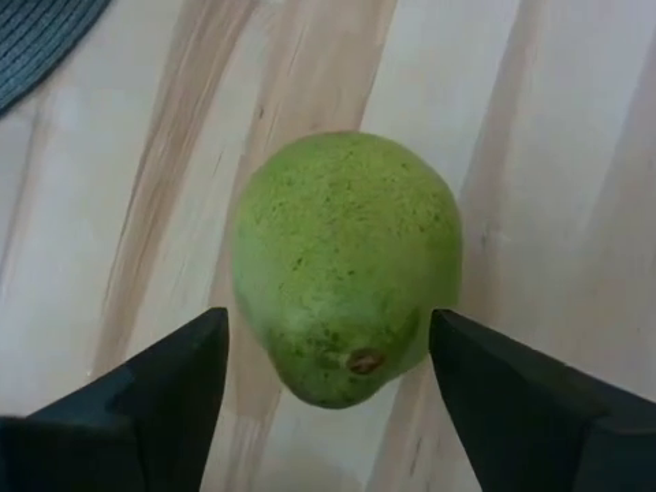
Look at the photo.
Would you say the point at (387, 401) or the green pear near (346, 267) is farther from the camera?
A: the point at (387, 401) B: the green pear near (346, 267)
A: the point at (387, 401)
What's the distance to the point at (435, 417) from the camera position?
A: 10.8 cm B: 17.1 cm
B: 17.1 cm
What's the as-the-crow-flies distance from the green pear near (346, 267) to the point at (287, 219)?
1.9 cm
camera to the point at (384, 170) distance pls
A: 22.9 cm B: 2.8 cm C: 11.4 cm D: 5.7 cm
C: 11.4 cm
